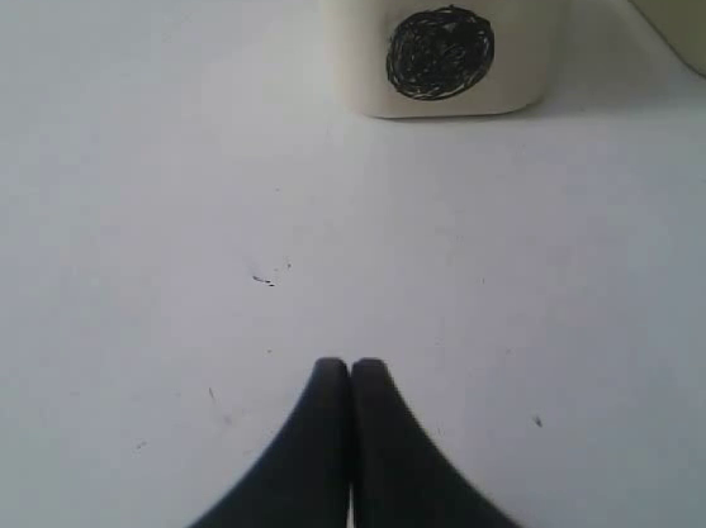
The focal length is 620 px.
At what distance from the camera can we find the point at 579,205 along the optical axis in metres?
0.337

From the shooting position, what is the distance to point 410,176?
1.189ft

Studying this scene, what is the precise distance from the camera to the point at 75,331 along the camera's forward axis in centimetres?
28.4

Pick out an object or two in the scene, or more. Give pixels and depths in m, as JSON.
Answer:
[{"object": "circle bin", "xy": [445, 51], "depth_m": 0.358}]

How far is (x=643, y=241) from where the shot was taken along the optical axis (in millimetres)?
314

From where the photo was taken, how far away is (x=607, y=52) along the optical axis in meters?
0.459

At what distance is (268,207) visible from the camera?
34.6 centimetres

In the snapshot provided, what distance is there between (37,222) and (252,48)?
22.7 cm

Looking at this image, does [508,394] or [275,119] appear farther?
[275,119]

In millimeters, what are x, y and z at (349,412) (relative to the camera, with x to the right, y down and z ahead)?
(-1, 22, 95)

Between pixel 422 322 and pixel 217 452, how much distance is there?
0.338 ft

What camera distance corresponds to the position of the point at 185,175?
371 millimetres

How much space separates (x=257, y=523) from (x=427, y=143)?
34.0 cm

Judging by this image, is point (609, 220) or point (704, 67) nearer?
point (609, 220)

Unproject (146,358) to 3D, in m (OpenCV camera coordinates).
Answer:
(-0.089, 0.041, 0.271)

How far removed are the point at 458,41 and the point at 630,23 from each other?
0.220 meters

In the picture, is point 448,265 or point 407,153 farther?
point 407,153

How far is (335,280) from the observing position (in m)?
0.302
